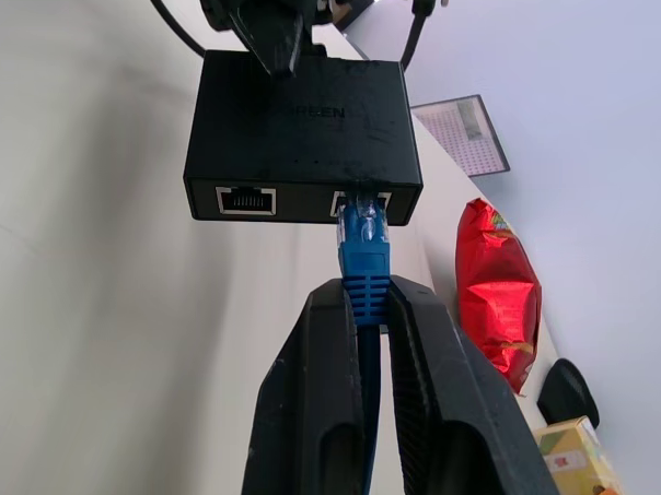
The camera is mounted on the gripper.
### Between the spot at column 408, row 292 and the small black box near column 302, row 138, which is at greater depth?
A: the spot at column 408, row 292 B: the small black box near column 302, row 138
B

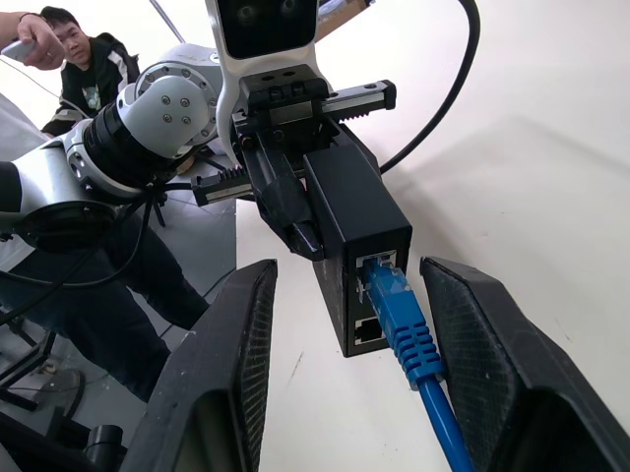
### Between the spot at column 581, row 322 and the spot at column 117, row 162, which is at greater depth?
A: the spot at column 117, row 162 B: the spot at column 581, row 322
A

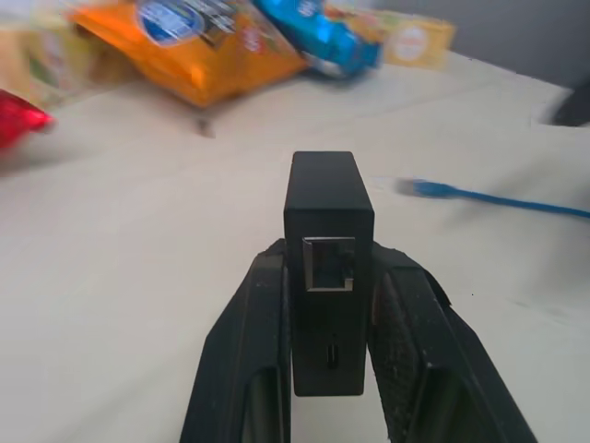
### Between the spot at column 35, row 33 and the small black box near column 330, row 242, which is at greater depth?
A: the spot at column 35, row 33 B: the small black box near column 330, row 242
A

